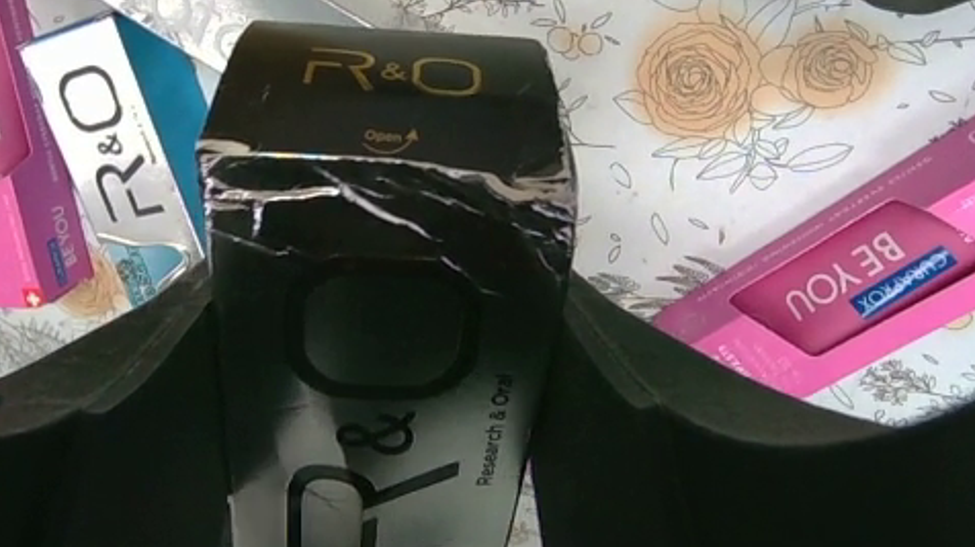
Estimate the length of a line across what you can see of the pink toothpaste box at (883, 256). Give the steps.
True span ≈ 4.7 cm
Edge pixels: (848, 197), (929, 330)
Apparent span = √((929 - 848)² + (330 - 197)²) = 156 px
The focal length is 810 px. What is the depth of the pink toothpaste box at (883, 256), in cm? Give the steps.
Distance from the camera = focal length × true span / apparent span = 810 × 4.7 / 156 = 24.4 cm
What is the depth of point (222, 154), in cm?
9.1
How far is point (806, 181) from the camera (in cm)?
27.5
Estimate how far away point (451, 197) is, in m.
0.091
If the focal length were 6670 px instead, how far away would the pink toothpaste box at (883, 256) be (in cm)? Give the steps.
Distance from the camera = focal length × true span / apparent span = 6670 × 4.7 / 156 = 201.0 cm
